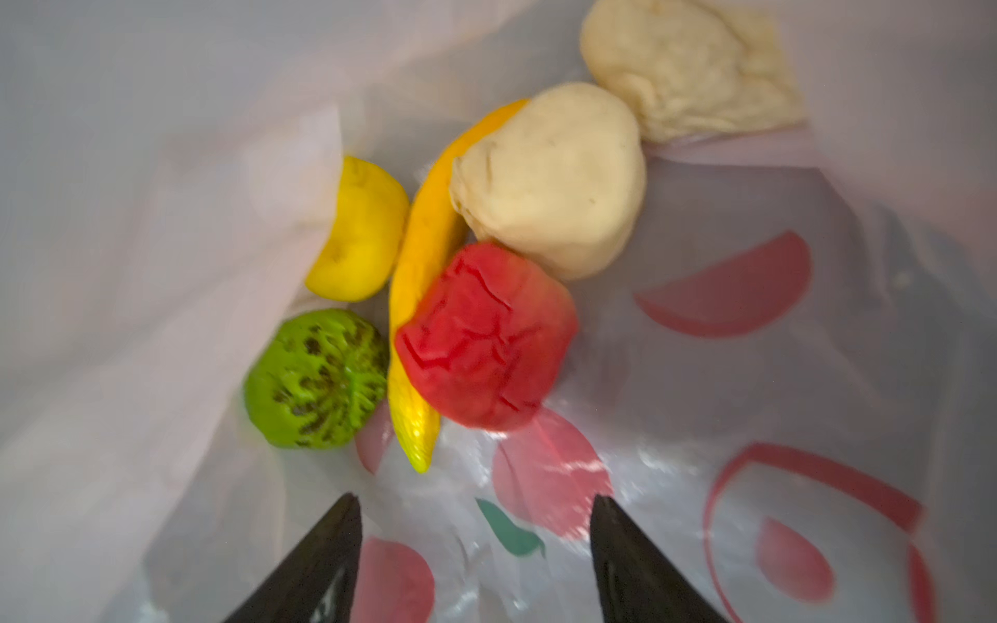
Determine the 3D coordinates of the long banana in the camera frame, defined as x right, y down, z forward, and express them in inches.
(-1.0, -1.0, 6.9)
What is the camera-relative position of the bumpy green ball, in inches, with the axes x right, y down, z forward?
(-3.0, 1.2, 6.4)
